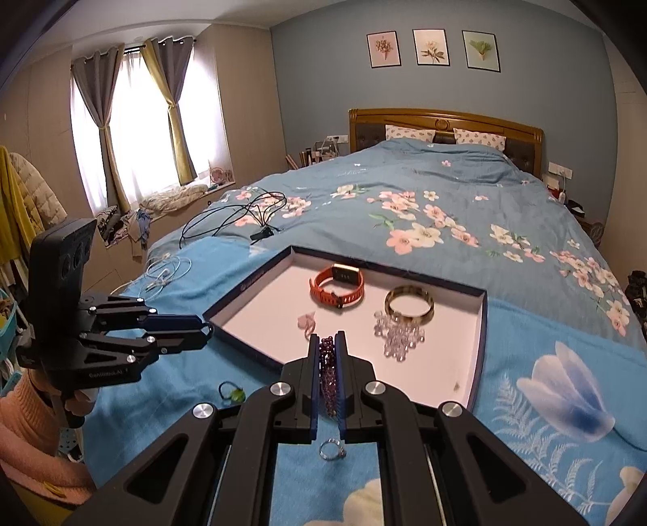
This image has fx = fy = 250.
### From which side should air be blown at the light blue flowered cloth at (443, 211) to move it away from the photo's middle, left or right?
left

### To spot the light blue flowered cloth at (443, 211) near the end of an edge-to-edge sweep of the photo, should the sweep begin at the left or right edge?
left

